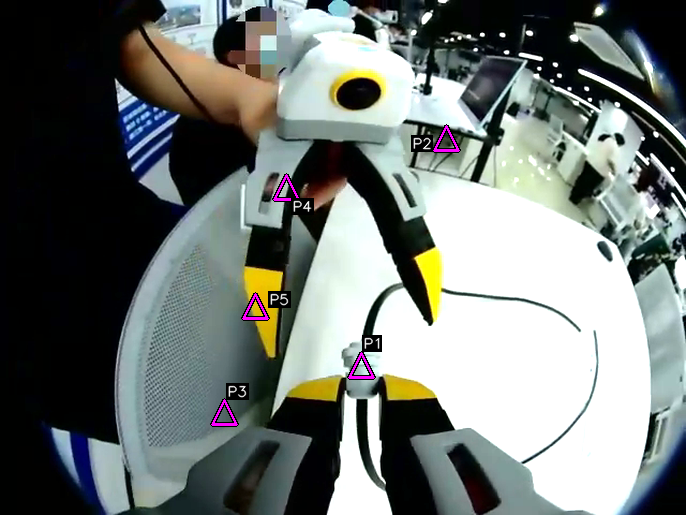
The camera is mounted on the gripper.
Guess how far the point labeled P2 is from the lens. 209.6 cm.
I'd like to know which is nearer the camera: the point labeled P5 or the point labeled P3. The point labeled P5.
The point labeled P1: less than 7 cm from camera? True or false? False.
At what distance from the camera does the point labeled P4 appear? 11.3 cm.
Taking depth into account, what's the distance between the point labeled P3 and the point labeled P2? 276.6 cm.
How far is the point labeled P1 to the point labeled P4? 10.4 cm.
